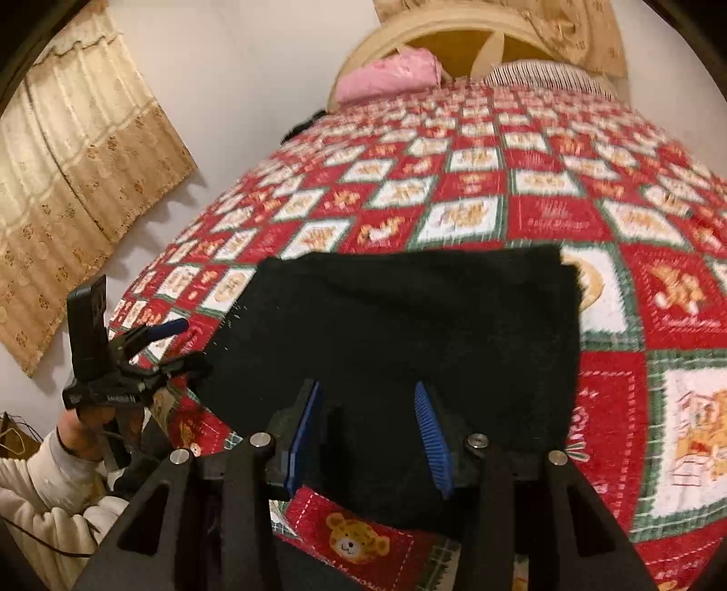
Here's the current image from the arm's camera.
Measured point to point, the pants at (x=409, y=328) and point (x=178, y=464) are 14.2 centimeters apart.
Along the camera's viewing axis, the pants at (x=409, y=328) is 17.0 centimeters out.
The estimated depth of point (x=480, y=239) from the camera is 20.7 centimeters.
Between point (x=303, y=162) and the pink pillow at (x=386, y=75), the one lying at greater depth is the pink pillow at (x=386, y=75).
The pink pillow at (x=386, y=75) and point (x=358, y=139) are 89.4 centimeters apart.
Between point (x=258, y=232) and point (x=178, y=464), the one closer to the camera is point (x=178, y=464).
